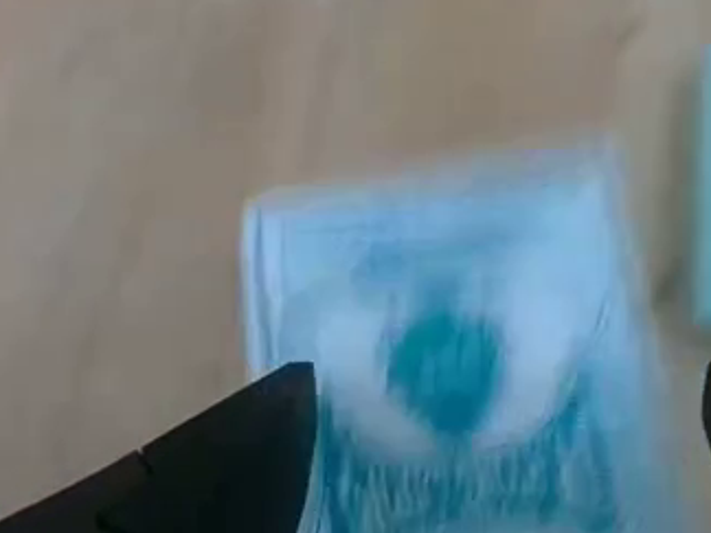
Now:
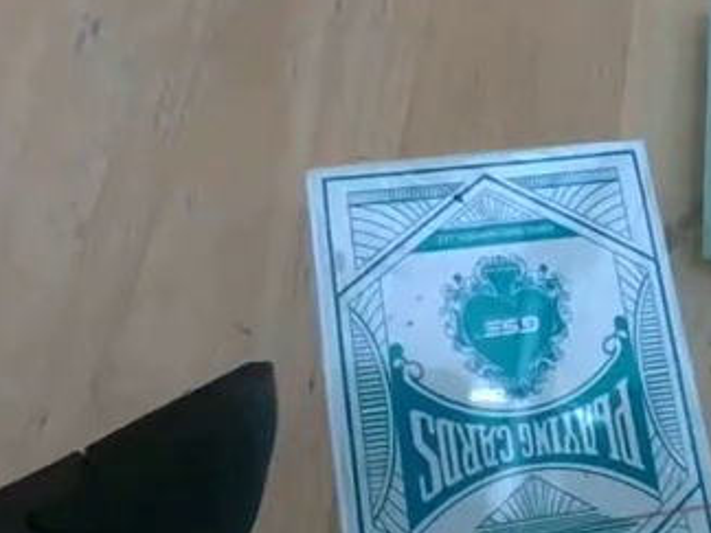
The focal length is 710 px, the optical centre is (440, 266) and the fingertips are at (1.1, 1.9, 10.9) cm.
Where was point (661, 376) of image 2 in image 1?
[620, 419]
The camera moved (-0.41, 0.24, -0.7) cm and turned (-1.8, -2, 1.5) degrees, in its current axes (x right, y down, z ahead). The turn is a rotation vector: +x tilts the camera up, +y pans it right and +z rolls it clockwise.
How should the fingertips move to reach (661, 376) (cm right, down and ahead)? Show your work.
Same point in image 1: (620, 419)
Lens distortion: small, but the shift is too small to rely on once the turn is undone
Depth ≈ 12.7 cm
Right of the camera = (x - centre x) * depth / focal length = (661 - 440) * 12.7 / 710 = 4.0 cm
Down from the camera = (y - centre y) * depth / focal length = (376 - 266) * 12.7 / 710 = 2.0 cm
From the fingertips = (right, down, depth) - fingertips = (4.0, 2.0, 12.7) - (1.1, 1.9, 10.9) = (2.9, 0.1, 1.8) cm
Is that point where the fingertips would close? no
